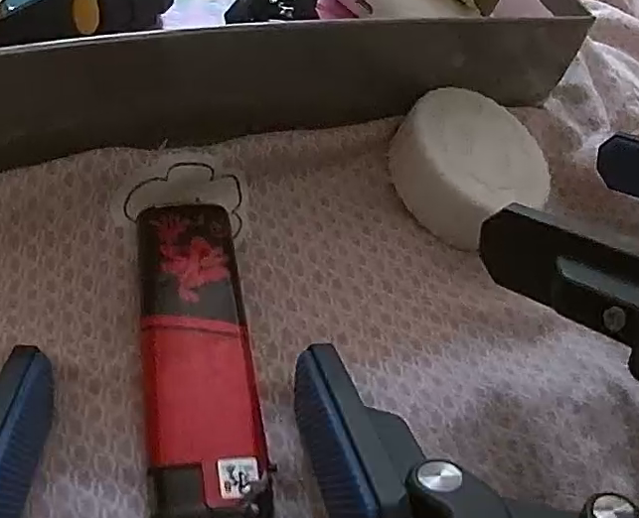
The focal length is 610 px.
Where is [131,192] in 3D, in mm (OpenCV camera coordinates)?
(-46, -16, 144)

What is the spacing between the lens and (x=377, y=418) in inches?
4.04

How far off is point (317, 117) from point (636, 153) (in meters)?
0.104

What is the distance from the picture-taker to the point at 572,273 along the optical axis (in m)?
0.117

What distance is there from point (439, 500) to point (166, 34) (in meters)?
0.104

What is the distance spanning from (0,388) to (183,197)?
0.072 meters

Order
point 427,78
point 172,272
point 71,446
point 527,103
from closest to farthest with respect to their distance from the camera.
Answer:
point 71,446 → point 172,272 → point 427,78 → point 527,103

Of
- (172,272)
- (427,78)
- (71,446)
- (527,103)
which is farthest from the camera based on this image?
(527,103)

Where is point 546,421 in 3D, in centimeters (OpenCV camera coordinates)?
(5.6, 3.9, 13.8)

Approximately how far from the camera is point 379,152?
0.581 feet

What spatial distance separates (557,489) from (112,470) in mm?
99

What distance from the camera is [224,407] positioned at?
116 mm

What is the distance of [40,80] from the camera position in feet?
0.380

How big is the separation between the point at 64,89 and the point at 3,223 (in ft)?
0.114

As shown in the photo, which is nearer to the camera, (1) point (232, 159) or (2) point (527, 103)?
(1) point (232, 159)

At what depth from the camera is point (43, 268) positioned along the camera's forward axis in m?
0.126

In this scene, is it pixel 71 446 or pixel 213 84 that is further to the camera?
pixel 213 84

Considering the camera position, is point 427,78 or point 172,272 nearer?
point 172,272

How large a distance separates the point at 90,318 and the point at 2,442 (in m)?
0.044

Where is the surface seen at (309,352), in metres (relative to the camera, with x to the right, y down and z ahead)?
(-0.002, 0.019, 0.121)

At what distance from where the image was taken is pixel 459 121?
175 millimetres

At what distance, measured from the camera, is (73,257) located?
131 mm

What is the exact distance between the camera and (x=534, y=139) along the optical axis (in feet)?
0.609
